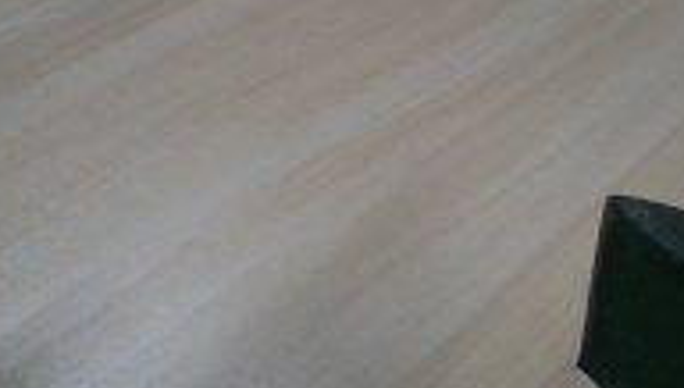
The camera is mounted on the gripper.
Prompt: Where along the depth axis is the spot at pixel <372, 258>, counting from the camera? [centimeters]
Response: I'd estimate 14 centimetres.

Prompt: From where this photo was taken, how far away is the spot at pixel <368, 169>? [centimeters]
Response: It's 15 centimetres away.

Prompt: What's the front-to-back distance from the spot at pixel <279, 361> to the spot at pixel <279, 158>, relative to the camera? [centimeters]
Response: The gap is 2 centimetres.

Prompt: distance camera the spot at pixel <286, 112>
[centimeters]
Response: 15 centimetres, roughly.

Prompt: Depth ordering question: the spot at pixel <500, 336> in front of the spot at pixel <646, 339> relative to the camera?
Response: no

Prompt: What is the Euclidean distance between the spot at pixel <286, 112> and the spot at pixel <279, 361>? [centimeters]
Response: Somewhere around 5 centimetres.

